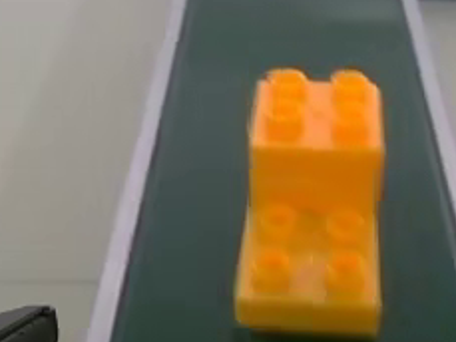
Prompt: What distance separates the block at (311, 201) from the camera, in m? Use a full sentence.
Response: The range from the camera to the block at (311, 201) is 0.171 metres.

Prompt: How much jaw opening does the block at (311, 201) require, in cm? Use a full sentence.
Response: The real-world width of the block at (311, 201) is close to 2.8 centimetres.

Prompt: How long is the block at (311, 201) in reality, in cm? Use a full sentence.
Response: The estimate for the length of the block at (311, 201) is 5.6 centimetres.

